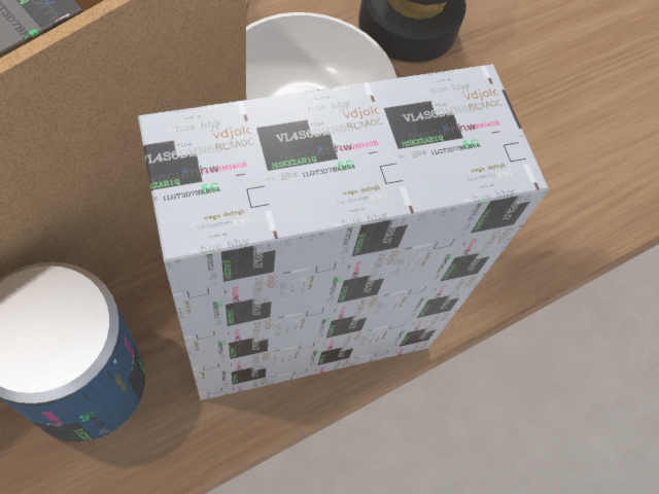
If I'm looking through this camera, how far away is pixel (391, 410) in cm? Approx. 136.1 cm.
Given the can at (66, 352) and the box at (334, 219), return the one farther from the camera. The can.
What's the range from the camera to pixel (332, 307) in cm? Approx. 34.7 cm.
What's the depth to pixel (169, 162) in cm? Approx. 27.1 cm.
I'm wondering how far pixel (169, 162) is from the can at (66, 352). Report lengths in cm. Approx. 12.8 cm.
What's the depth to pixel (23, 189) in cm? Approx. 33.7 cm.
Find the distance between pixel (33, 311) and the camera. Report lengths in cm. Approx. 34.7 cm.
